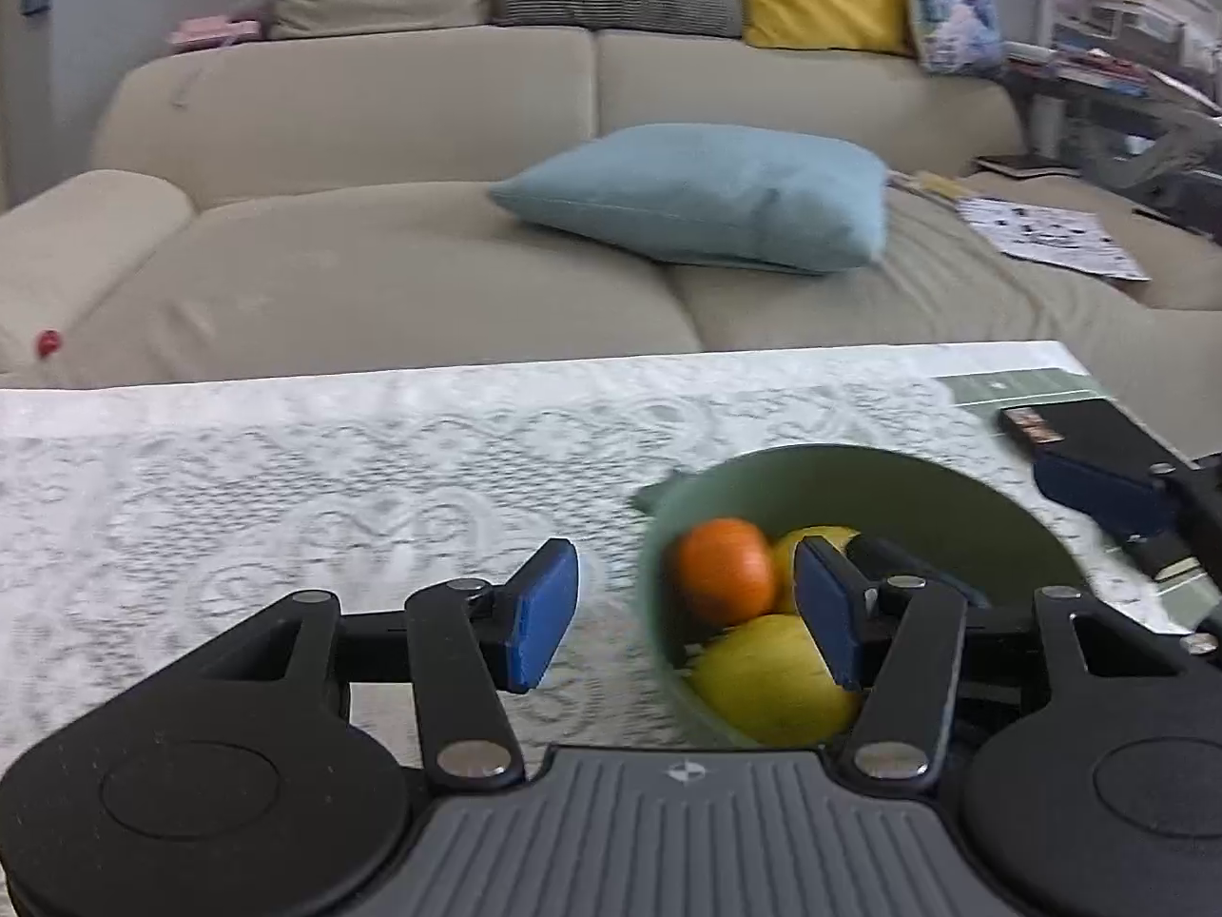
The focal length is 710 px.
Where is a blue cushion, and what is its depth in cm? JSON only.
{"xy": [741, 197], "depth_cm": 75.1}
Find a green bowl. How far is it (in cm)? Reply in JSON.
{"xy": [942, 515], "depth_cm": 33.4}
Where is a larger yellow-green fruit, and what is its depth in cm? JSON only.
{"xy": [763, 673], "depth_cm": 24.9}
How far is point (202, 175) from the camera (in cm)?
100.6
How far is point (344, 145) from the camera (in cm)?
107.6
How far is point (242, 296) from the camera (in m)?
0.633
